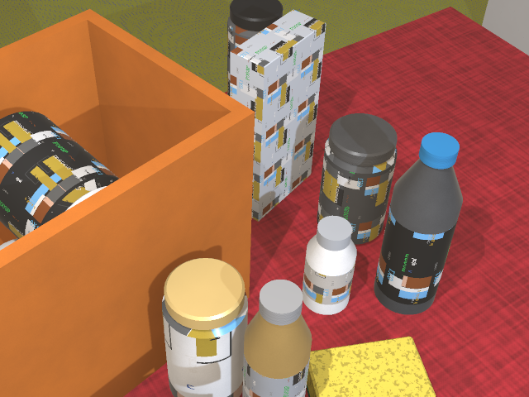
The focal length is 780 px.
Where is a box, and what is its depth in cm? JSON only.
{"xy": [280, 102], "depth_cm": 72.9}
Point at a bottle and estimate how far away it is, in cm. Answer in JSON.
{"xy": [329, 266], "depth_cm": 68.0}
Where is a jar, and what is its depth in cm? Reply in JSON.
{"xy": [358, 174], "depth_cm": 71.6}
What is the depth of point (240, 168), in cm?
60.9
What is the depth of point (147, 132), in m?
0.692
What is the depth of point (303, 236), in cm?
79.7
